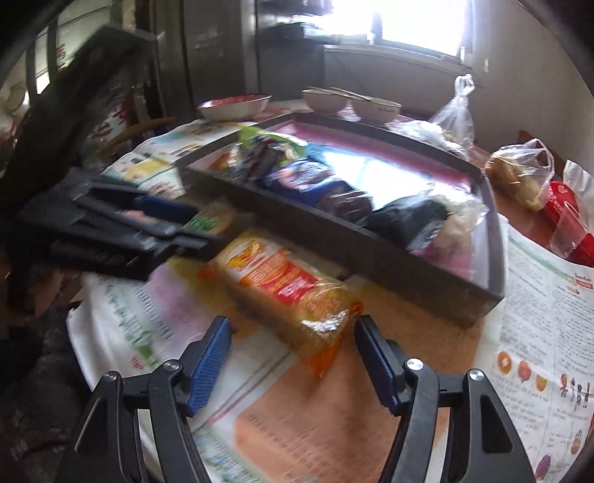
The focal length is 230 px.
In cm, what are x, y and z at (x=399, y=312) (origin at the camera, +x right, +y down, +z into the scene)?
(6.7, 3.4, 13.3)

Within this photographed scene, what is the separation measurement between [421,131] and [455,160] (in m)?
0.11

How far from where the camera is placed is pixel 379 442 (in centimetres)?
8.2

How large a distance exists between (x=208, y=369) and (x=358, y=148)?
30.4 centimetres

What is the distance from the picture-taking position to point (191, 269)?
0.518ft

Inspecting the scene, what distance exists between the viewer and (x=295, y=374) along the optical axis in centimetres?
11.1

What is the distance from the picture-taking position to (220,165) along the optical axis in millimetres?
202

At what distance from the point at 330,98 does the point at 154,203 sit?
0.44m

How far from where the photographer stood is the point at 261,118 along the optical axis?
44.7 cm

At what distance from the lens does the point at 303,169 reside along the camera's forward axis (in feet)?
0.59

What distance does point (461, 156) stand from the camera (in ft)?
0.78

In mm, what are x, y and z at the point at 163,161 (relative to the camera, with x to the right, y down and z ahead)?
(-214, -161, 302)

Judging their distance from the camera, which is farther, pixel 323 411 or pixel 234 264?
pixel 234 264

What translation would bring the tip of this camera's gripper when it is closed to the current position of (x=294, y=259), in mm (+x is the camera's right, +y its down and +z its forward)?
(-1, -37, 4)

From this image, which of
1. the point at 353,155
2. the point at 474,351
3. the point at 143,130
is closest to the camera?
the point at 474,351

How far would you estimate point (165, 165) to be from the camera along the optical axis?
0.29m

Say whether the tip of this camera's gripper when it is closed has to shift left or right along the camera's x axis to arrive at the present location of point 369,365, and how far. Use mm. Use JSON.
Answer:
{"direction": "right", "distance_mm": 32}

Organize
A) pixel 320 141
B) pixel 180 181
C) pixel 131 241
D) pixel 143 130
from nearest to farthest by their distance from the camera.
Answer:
pixel 131 241 < pixel 180 181 < pixel 320 141 < pixel 143 130

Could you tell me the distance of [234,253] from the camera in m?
0.14

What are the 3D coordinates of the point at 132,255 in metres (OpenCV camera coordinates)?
(-0.069, -0.002, 0.079)

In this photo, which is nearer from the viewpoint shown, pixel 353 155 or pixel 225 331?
pixel 225 331

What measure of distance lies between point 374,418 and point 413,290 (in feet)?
0.26

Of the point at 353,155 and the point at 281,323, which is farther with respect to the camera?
the point at 353,155

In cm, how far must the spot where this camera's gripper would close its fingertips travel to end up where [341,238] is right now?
5.7

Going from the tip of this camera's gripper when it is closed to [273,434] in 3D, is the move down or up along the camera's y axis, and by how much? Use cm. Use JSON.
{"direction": "down", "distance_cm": 5.0}

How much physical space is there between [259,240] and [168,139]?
1.429 ft

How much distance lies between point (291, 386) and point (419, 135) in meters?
0.40
